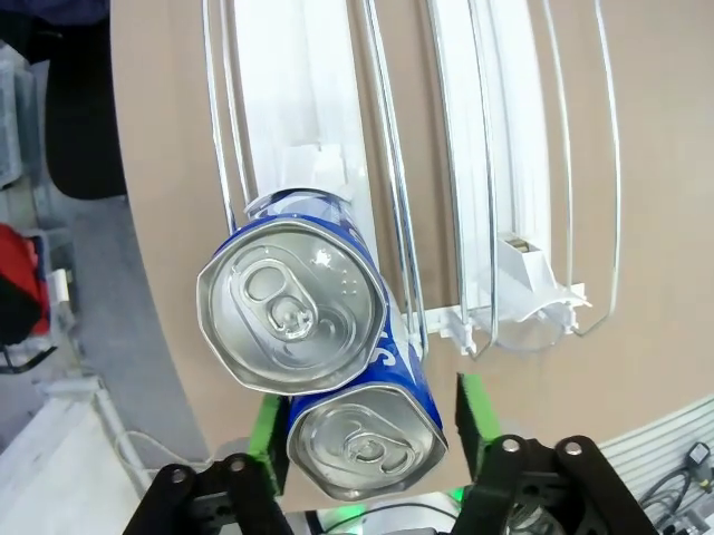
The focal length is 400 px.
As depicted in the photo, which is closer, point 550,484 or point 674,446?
point 550,484

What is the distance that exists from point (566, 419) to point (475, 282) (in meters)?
0.168

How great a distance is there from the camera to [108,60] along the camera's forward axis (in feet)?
1.930

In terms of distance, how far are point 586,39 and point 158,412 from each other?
154.7 centimetres

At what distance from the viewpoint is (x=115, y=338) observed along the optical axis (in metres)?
1.195

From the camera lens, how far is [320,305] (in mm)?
108

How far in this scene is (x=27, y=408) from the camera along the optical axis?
1.261 m

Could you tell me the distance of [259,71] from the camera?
20.4 cm

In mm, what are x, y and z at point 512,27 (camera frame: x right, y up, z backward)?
(92, 163, -203)

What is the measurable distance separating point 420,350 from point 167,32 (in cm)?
26.6

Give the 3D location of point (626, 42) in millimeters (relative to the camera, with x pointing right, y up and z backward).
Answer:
(191, 180, -211)

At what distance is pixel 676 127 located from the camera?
0.767ft

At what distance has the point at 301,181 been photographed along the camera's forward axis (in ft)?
0.738

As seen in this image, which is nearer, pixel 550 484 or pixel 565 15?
pixel 550 484

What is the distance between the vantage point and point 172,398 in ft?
4.201

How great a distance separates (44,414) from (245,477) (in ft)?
5.482

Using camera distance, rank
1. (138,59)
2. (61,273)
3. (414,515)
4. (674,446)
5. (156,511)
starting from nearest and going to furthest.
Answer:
(156,511)
(138,59)
(414,515)
(674,446)
(61,273)
